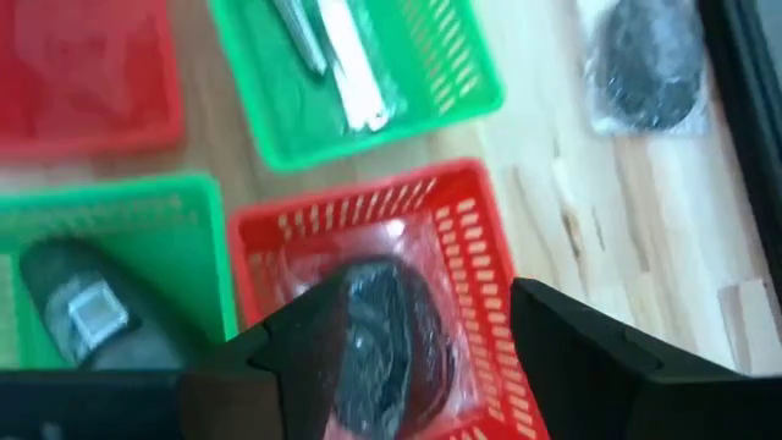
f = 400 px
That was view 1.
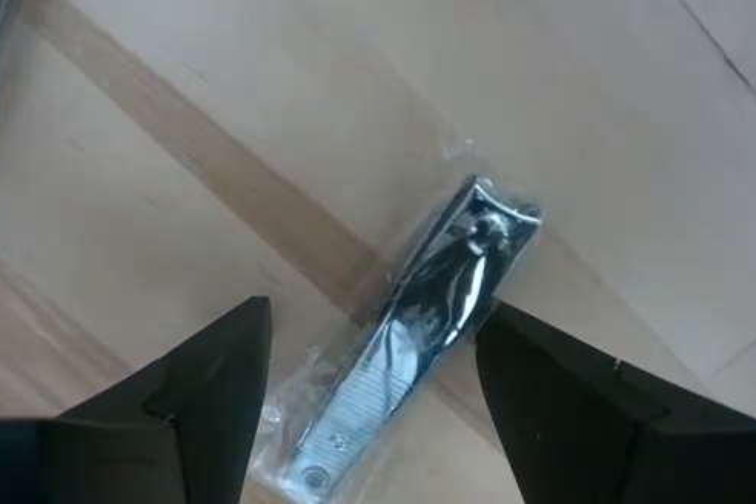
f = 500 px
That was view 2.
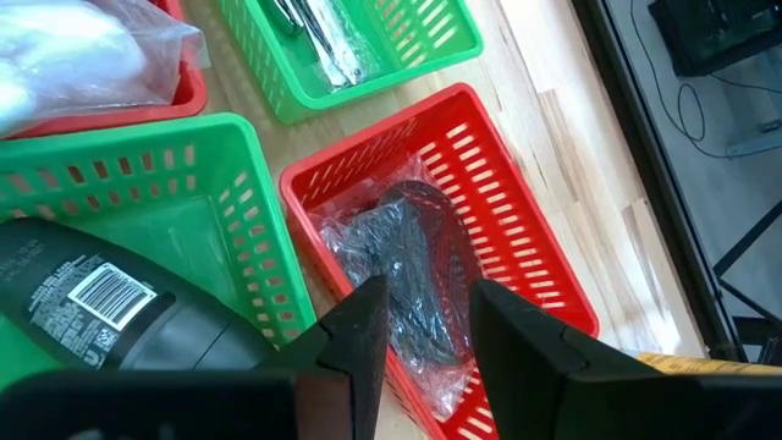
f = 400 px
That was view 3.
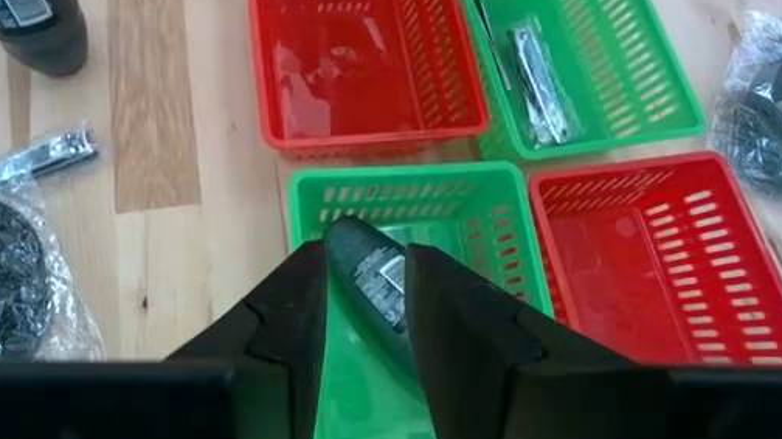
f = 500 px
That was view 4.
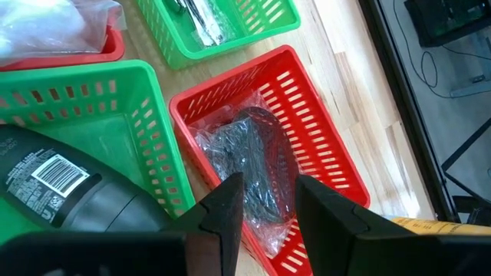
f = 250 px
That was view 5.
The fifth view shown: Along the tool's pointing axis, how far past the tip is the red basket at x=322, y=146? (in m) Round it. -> 0.11
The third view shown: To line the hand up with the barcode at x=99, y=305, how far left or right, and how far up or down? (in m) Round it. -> left 0.11 / down 0.02
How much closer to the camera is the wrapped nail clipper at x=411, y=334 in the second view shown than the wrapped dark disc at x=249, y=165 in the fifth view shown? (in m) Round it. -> 0.08
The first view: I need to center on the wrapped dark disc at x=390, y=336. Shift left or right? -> left
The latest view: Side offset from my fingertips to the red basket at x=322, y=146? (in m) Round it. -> right 0.06
